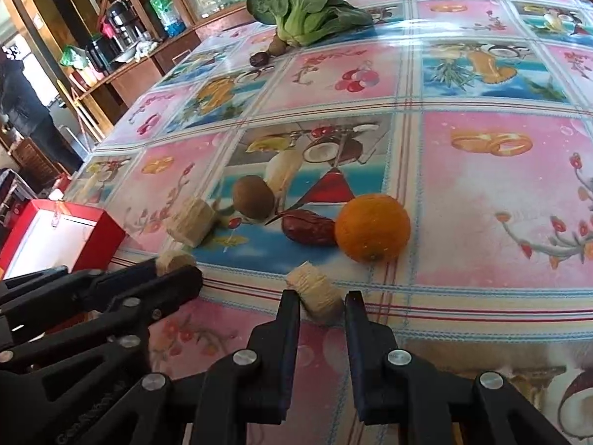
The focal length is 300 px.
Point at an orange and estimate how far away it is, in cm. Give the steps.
Position in the image: (373, 226)
Opposite edges: (335, 228), (410, 228)
Span in the image = 410 − 335 = 75 px
Physical span ≈ 3.0 cm
Depth = focal length × physical span ÷ span in the image = 300 × 3.0 ÷ 75 = 12.0 cm
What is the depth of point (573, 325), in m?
0.09
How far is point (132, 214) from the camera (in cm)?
22.4
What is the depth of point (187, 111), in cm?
31.7
